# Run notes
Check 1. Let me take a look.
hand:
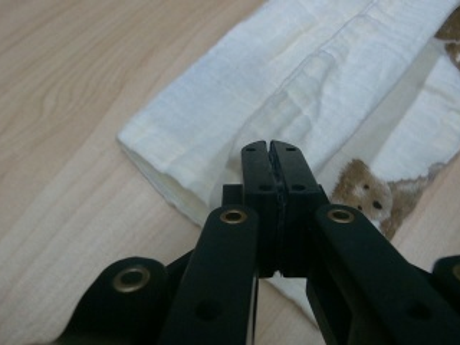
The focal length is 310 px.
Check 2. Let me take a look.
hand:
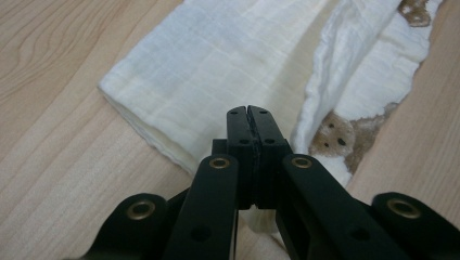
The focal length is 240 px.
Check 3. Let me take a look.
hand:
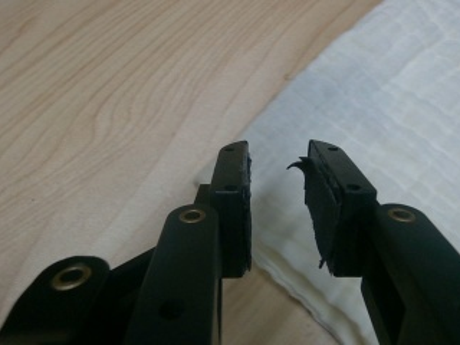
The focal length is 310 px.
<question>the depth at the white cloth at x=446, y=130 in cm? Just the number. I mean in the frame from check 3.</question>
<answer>14.0</answer>
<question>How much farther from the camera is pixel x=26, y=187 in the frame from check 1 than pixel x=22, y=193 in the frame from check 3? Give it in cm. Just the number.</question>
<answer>2.3</answer>
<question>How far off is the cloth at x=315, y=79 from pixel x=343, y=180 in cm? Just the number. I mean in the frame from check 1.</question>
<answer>5.7</answer>
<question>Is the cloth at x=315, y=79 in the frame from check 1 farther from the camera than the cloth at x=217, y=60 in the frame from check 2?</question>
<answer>Yes.</answer>
